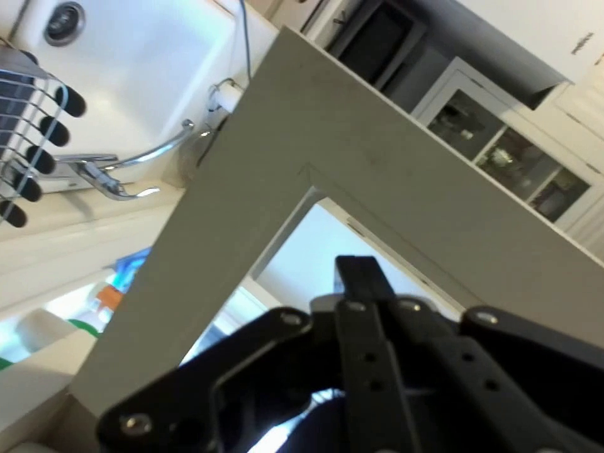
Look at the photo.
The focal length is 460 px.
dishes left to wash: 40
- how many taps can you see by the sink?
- there is one tap by the sink.
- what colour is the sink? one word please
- white
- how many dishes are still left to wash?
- 40 dishes
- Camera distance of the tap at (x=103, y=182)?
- Estimated at 96.9 centimeters.
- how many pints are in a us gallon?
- there are 8 pints in a us gallon.
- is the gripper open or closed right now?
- i can't tell for sure, since the fingertips aren't clearly visible.
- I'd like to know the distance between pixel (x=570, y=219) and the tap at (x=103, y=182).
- That's roughly 162.1 centimeters.
